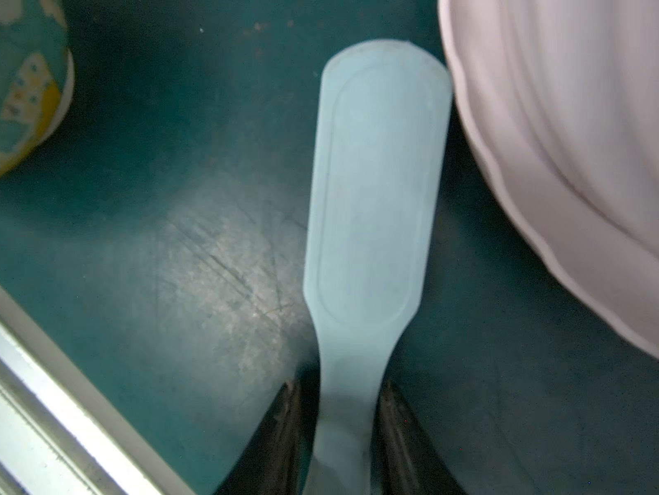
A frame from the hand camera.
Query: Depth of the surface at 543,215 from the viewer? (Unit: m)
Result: 0.081 meters.
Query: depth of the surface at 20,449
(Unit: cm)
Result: 11.1 centimeters.
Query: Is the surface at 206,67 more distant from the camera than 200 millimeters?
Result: No.
